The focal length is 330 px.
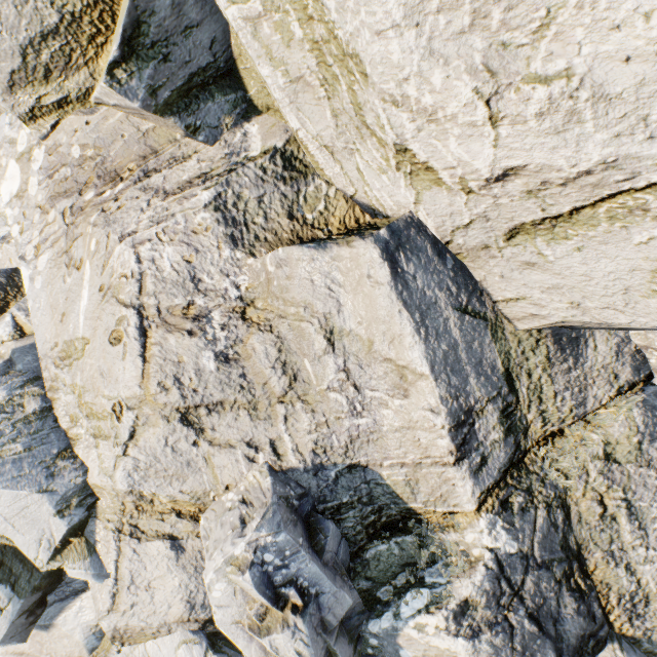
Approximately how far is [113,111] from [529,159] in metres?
7.97

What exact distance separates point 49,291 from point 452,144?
8807 millimetres

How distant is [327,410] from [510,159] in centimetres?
491

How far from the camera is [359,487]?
21.6 ft

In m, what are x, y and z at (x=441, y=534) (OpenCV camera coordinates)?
(2.21, 4.02, 6.41)

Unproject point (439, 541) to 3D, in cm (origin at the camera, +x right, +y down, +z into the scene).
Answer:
(217, 416, 641)

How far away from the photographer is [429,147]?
4.41 m

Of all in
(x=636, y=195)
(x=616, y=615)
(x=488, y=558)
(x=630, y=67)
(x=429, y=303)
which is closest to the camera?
(x=630, y=67)

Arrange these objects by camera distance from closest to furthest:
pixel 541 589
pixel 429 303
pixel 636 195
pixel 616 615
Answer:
pixel 636 195 → pixel 429 303 → pixel 541 589 → pixel 616 615

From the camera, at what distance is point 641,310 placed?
189 inches

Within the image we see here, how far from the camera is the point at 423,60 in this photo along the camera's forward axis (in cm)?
364

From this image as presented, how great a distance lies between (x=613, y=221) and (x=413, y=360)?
3247mm

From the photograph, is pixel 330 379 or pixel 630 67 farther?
pixel 330 379

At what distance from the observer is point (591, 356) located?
20.7 feet

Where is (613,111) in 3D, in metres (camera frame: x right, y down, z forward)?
(2.92, -2.22, 3.36)

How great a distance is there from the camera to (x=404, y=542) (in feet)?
21.7

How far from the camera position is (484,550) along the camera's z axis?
613 centimetres

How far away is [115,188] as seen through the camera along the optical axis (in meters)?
7.01

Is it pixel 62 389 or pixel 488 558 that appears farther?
pixel 62 389

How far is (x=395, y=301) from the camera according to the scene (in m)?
5.37

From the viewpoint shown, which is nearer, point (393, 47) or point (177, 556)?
point (393, 47)

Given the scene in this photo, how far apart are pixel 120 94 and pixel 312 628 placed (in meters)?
9.33

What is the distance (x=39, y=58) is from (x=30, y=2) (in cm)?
86
